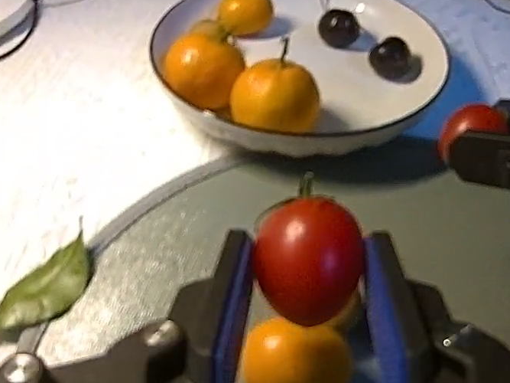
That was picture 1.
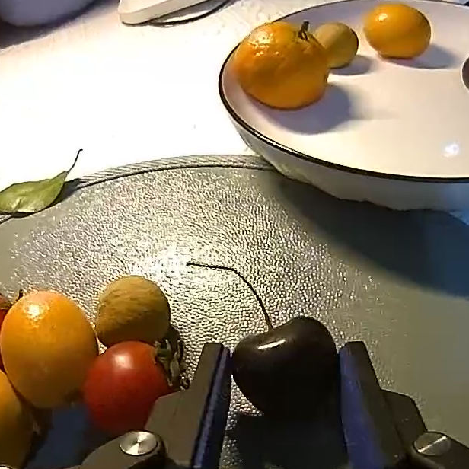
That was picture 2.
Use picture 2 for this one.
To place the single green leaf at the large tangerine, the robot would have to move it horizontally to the right in the image.
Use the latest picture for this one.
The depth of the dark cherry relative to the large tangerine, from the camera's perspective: closer.
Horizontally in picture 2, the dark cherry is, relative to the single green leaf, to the right.
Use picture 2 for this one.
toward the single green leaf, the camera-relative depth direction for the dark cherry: farther
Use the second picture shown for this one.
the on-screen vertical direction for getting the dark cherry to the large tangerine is up
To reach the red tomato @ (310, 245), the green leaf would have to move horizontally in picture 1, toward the right.
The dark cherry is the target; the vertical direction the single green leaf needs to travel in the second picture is down.
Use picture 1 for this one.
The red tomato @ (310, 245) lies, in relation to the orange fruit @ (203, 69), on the right side of it in the image.
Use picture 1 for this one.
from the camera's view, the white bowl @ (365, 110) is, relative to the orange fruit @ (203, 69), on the right.
